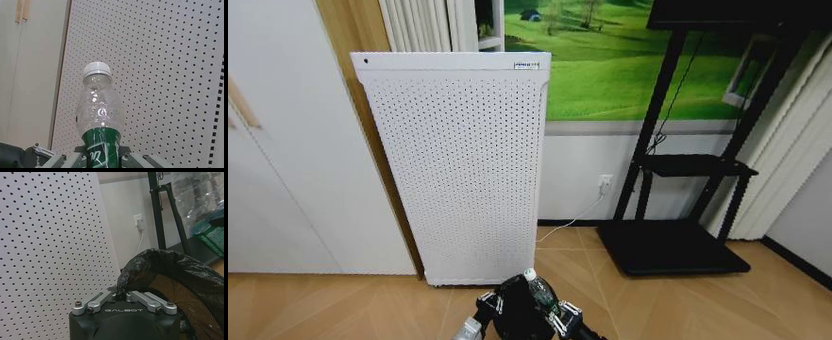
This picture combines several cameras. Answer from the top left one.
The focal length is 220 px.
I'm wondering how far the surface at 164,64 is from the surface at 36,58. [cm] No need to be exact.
66 cm
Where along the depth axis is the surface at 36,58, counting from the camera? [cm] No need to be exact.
98 cm
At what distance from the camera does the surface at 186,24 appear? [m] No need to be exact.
0.51 m
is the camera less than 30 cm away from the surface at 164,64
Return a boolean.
false
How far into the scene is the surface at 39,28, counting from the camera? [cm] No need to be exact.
100 cm
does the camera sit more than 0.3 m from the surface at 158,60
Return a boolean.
true
